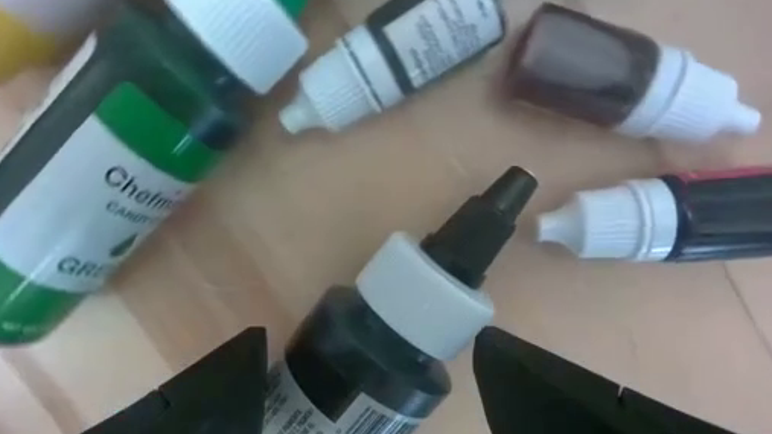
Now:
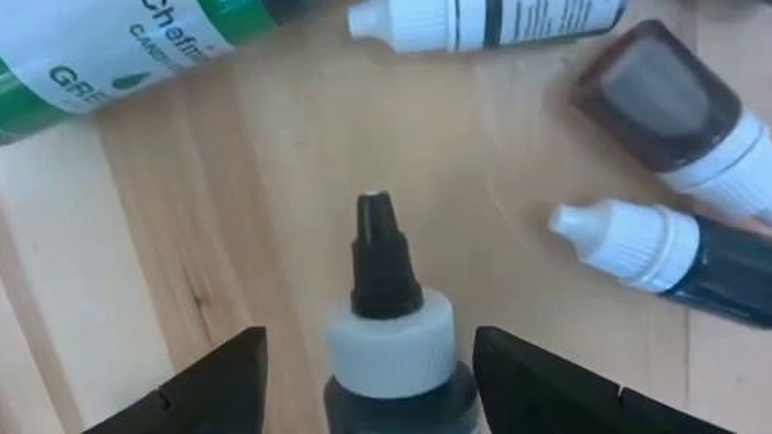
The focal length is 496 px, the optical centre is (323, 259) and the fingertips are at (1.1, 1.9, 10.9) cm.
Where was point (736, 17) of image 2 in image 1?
out of view
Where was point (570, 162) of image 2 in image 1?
[534, 153]
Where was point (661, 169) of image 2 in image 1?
[613, 123]
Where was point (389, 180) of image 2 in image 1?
[376, 234]
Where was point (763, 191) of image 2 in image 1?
[714, 109]
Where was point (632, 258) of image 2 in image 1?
[622, 238]
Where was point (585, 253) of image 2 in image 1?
[579, 249]
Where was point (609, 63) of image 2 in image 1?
[523, 49]
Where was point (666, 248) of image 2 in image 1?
[647, 219]
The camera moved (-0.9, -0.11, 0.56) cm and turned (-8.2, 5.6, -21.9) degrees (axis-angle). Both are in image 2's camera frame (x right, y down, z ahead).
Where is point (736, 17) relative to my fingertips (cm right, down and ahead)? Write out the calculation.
In image 1: out of view, so can't triangulate
Depth by eye ≈ 9.6 cm
Right of the camera = (x − centre x) × depth ÷ focal length = (736 − 323) × 9.6 ÷ 496 = 8.0 cm
Down from the camera = (y − centre y) × depth ÷ focal length = (17 − 259) × 9.6 ÷ 496 = -4.7 cm
Offset = (right, down, depth) − fingertips = (8.0, -4.7, 9.6) − (1.1, 1.9, 10.9) = (6.9, -6.6, -1.3) cm
Between the fingers? no
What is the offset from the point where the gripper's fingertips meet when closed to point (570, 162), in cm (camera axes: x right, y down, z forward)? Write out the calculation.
In image 1: (534, 153)
Lens distortion: small
With the camera's turn undone = (534, 153) rotated by (8.2, -5.6, 21.9) degrees = (522, 162)
Parallax in x = 522 − 570 = -48 px
Pixels from centre = 522 − 323 = 199 px
Depth = (focal length × move right − pixels from centre × move ahead) ÷ parallax = (496 × (-0.9) − 199 × 0.56) ÷ (-48) = (-446.4 − 111.44) ÷ (-48) = -557.84 ÷ (-48) = 11.6 cm
Right of the camera = (x − centre x) × depth ÷ focal length = (570 − 323) × 11.6 ÷ 496 = 5.8 cm
Down from the camera = (y − centre y) × depth ÷ focal length = (162 − 259) × 11.6 ÷ 496 = -2.3 cm
Offset = (right, down, depth) − fingertips = (5.8, -2.3, 11.6) − (1.1, 1.9, 10.9) = (4.7, -4.2, 0.7) cm
Between the fingers? no
